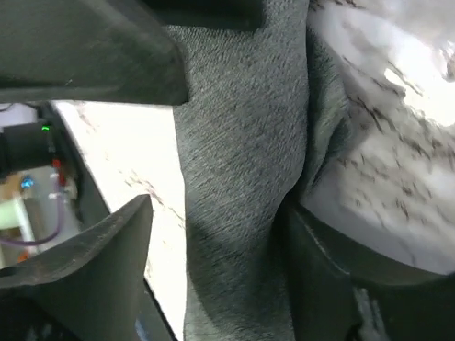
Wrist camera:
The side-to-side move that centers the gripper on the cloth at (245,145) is 11 mm to the right.
